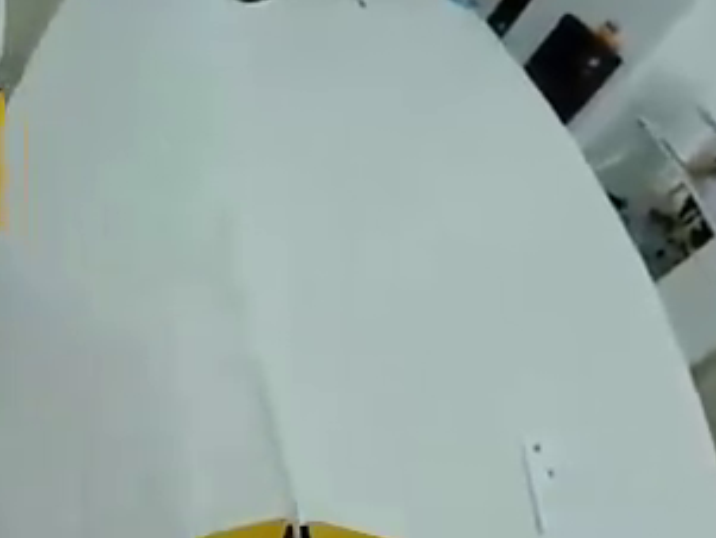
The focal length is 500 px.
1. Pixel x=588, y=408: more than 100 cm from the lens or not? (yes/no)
no
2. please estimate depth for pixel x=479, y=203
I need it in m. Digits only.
0.748
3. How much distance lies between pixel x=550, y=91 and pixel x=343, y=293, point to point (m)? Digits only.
2.469
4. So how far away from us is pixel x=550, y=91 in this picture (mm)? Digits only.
2493
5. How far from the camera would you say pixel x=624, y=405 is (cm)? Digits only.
66.2
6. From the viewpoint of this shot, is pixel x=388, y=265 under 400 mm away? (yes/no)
no
